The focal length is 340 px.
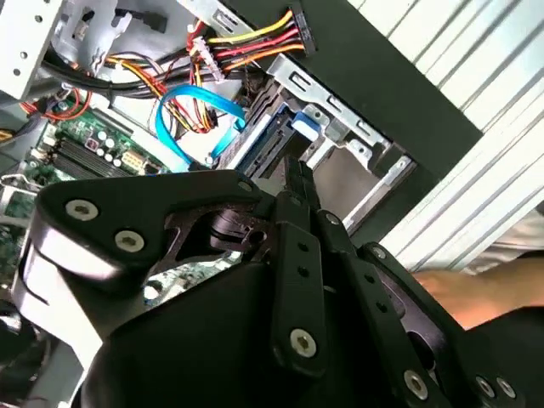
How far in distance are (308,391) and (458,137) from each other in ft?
0.576

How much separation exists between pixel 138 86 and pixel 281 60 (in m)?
0.164

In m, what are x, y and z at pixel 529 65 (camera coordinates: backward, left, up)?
(-0.343, -0.267, 0.142)

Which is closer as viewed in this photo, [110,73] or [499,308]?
[110,73]

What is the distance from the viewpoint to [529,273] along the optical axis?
465 millimetres

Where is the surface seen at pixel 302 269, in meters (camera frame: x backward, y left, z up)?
(-0.086, -0.008, -0.017)

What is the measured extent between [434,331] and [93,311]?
9.0 cm

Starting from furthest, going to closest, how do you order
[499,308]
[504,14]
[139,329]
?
[499,308] → [504,14] → [139,329]

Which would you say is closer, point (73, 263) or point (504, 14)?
point (73, 263)

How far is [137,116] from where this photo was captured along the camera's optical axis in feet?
1.094

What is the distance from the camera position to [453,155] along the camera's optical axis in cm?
19.3

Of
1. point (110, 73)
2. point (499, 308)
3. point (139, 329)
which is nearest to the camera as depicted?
point (139, 329)

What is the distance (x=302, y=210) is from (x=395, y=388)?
0.234 ft

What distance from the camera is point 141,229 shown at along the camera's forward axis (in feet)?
0.249

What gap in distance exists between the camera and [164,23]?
302 mm

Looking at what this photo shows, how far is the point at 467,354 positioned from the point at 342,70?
136 mm

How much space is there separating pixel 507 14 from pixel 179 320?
409 mm

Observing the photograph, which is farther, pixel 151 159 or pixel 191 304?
pixel 151 159

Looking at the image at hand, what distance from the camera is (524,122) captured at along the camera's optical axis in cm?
37.0

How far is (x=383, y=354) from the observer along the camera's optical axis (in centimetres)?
7.1

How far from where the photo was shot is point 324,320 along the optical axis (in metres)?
0.073

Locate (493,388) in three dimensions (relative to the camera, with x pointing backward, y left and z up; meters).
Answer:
(-0.082, -0.055, -0.046)

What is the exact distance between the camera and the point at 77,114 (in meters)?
0.314
